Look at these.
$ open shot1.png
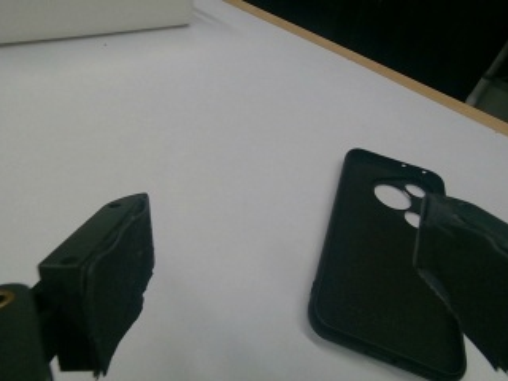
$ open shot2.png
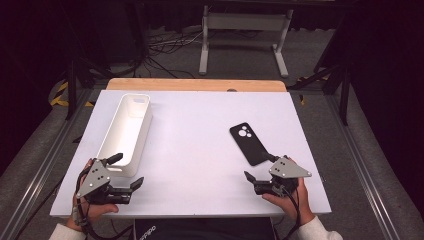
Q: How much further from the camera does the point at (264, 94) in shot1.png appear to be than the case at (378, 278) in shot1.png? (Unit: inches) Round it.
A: About 6 in
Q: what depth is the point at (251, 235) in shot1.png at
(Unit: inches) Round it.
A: About 8 in
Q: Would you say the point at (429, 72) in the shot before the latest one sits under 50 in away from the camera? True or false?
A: False
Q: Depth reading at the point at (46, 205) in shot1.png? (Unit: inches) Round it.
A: About 8 in
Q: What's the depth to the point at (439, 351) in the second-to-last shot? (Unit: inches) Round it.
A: About 7 in
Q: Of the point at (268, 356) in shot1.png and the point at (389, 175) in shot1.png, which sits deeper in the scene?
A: The point at (389, 175) in shot1.png
